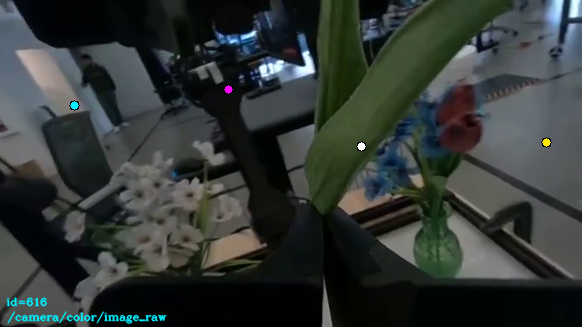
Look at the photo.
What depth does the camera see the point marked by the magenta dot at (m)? 0.48
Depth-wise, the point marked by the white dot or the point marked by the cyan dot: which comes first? point marked by the white dot
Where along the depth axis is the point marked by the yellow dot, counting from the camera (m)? 2.10
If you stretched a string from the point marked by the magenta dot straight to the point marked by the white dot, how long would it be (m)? 0.42
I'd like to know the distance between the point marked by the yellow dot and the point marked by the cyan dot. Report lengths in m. 5.72
